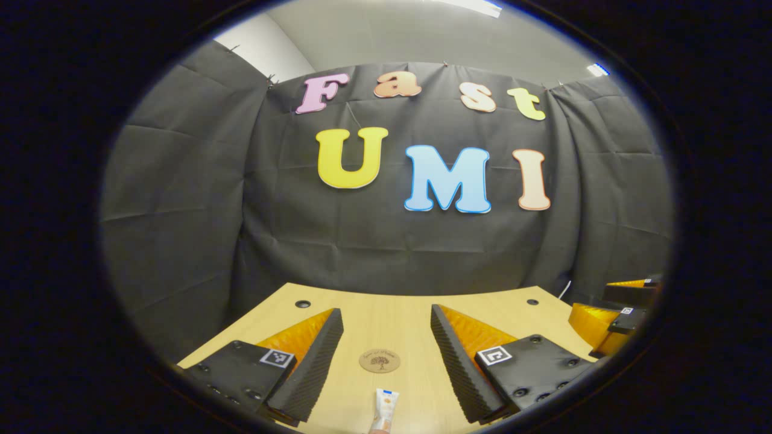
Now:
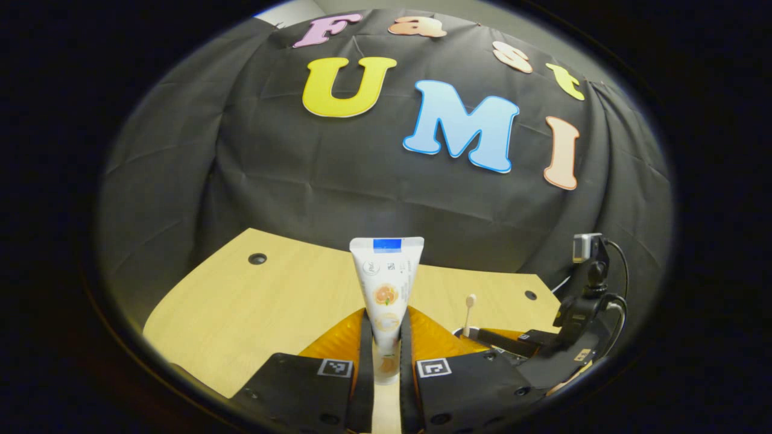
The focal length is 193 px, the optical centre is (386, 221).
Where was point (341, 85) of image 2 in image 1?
[348, 158]
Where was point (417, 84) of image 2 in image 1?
[407, 151]
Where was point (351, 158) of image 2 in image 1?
[366, 221]
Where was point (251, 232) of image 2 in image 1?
[291, 285]
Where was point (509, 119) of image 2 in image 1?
[482, 165]
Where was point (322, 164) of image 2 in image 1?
[343, 227]
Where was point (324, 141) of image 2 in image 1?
[341, 209]
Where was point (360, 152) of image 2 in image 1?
[372, 216]
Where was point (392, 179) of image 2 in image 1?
[401, 234]
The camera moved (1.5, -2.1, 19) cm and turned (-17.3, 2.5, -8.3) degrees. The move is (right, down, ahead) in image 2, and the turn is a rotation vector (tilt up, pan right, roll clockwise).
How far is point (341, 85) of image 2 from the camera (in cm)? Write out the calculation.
In image 1: (348, 158)
Lens distortion: too large to triangulate
Depth by eye ≈ 56.8 cm
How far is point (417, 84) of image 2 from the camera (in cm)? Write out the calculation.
In image 1: (407, 151)
Lens distortion: too large to triangulate
Depth by eye ≈ 55.5 cm
